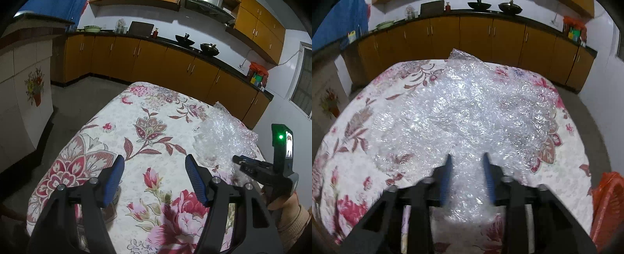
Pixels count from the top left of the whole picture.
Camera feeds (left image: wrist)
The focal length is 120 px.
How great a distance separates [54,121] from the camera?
2.592ft

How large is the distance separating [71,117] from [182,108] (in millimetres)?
991

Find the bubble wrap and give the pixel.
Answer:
(224, 137)

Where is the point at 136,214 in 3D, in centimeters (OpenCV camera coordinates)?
(-2.3, 10.6, 11.8)

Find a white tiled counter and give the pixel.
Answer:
(23, 94)

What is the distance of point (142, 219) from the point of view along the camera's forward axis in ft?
0.375

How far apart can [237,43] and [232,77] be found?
915 millimetres

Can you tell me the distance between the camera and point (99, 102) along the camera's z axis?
1.202 meters

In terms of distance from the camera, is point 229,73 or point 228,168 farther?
point 229,73

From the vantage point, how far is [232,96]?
4.884 ft

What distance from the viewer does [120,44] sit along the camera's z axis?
52.49 inches

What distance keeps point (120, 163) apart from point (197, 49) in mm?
2001

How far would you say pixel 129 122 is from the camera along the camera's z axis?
0.834ft

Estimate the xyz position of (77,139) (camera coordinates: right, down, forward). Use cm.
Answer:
(-13.1, 2.1, 17.2)

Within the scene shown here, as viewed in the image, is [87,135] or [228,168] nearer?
[87,135]

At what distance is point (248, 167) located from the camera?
150 mm

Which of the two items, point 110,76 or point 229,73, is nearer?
point 229,73

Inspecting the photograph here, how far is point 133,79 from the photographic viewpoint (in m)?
1.614

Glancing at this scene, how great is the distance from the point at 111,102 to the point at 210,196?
12.05 inches
